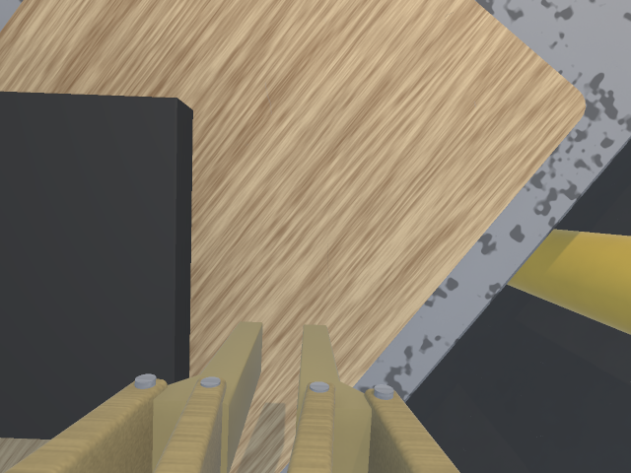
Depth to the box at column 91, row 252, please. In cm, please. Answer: The camera is 15.7 centimeters from the box at column 91, row 252.
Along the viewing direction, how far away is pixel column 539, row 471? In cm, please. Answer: Close to 50.9 centimeters.
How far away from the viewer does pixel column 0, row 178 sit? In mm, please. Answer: Roughly 155 millimeters.
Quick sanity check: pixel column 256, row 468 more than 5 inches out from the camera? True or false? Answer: True
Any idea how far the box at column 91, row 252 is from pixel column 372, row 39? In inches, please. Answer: approx 5.8 inches
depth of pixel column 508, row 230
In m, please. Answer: Looks like 0.177 meters.
